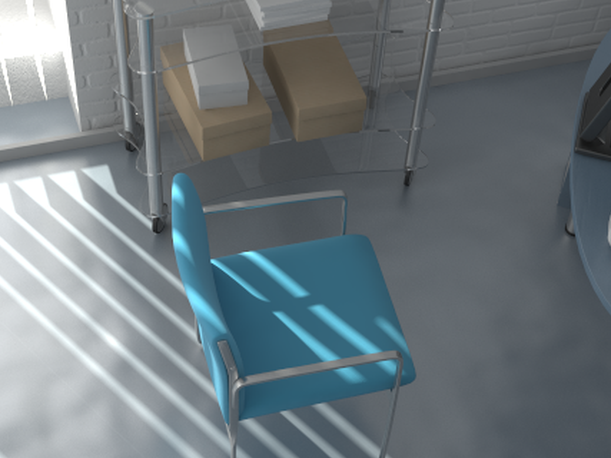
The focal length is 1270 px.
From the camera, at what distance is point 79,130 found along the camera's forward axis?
4.11 metres

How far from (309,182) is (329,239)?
27.7 inches

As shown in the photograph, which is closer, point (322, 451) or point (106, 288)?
point (322, 451)

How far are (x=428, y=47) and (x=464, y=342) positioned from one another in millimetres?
846

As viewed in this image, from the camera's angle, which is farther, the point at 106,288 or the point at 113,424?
the point at 106,288

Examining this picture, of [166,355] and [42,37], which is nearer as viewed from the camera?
[166,355]

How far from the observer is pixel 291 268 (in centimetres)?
327

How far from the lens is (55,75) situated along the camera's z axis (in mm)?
4128

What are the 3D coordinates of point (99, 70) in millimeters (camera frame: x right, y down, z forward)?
(-605, -465, 3899)

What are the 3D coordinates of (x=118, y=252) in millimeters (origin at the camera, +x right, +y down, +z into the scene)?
(-544, 72, 3799)

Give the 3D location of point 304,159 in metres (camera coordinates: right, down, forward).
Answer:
(0.00, -0.21, 3.92)

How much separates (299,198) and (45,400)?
89 centimetres

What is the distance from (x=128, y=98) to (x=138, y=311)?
63 cm

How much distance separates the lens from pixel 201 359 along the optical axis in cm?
356

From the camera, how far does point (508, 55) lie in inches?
173

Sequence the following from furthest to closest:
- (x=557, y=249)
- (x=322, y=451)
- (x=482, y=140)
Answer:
(x=482, y=140) → (x=557, y=249) → (x=322, y=451)

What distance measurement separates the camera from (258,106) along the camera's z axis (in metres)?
3.62

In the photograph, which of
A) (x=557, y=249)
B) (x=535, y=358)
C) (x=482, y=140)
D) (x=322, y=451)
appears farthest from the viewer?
(x=482, y=140)

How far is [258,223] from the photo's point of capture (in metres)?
3.90

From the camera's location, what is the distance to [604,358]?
143 inches

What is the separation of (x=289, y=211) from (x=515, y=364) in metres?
0.86

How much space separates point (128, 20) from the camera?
3675 mm

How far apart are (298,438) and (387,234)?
787 mm
